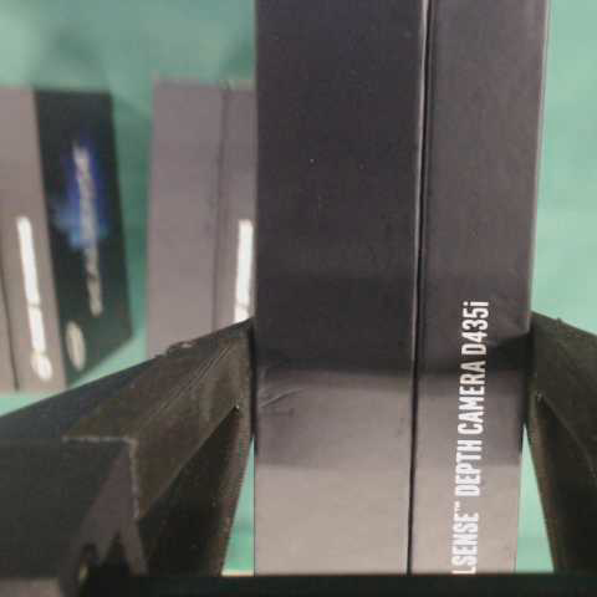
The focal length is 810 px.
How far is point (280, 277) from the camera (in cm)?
14.0
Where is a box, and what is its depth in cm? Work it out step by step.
Pixel: (65, 270)
Edge pixels: (49, 91), (73, 378)
Size in the image = √((73 − 49)² + (378 − 91)²) = 288 px
Physical size ≈ 13.4 cm
Depth = focal length × physical size ÷ size in the image = 810 × 13.4 ÷ 288 = 37.7 cm
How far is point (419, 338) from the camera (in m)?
0.14
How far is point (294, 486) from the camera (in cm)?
14.7
